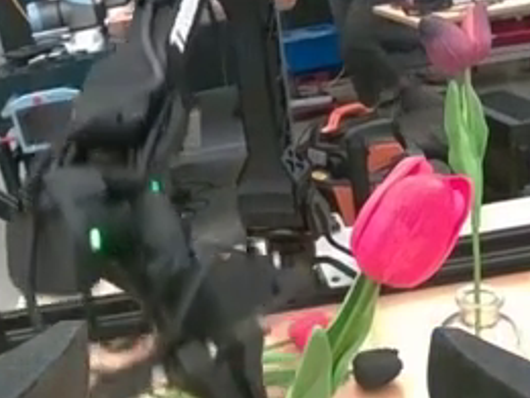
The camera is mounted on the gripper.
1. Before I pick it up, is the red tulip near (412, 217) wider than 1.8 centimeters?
yes
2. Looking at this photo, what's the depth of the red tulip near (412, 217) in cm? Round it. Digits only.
22
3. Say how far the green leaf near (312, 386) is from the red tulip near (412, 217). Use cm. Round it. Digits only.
8
